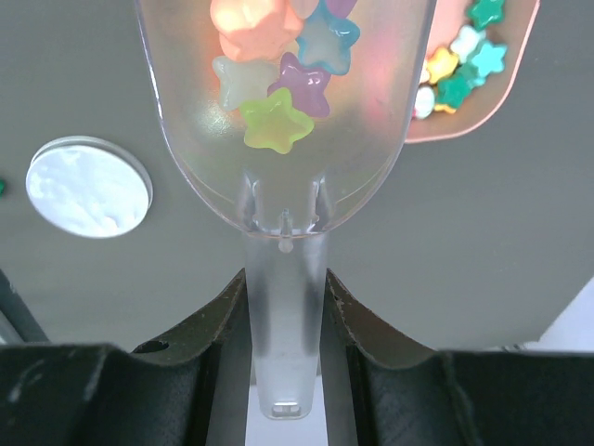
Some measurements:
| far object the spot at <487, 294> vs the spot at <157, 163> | the spot at <487, 294> |
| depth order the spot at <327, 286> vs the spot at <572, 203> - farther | the spot at <572, 203> |
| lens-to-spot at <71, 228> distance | 11.5 in |
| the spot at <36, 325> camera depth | 14.8 in |
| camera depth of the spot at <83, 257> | 12.9 in |
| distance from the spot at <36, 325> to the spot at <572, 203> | 23.4 in |
